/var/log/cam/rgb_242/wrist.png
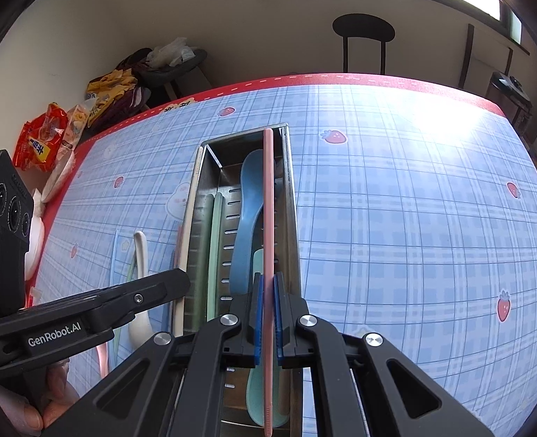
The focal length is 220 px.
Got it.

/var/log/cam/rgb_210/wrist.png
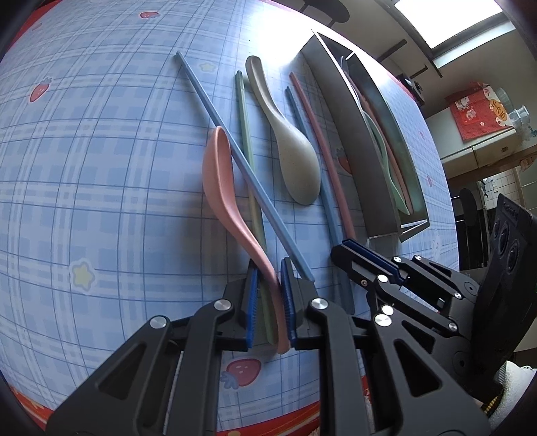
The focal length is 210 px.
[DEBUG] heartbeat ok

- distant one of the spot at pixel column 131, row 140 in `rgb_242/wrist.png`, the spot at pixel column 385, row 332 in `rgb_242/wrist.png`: The spot at pixel column 131, row 140 in `rgb_242/wrist.png`
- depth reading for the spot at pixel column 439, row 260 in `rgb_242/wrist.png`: 14 centimeters
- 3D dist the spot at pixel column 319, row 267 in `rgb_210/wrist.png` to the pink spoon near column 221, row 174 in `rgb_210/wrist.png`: 10 centimeters
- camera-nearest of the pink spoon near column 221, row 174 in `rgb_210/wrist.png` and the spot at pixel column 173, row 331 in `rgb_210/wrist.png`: The spot at pixel column 173, row 331 in `rgb_210/wrist.png`
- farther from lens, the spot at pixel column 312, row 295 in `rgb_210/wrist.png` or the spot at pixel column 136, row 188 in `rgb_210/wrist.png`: The spot at pixel column 136, row 188 in `rgb_210/wrist.png`
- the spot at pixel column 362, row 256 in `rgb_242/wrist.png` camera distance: 17 centimeters
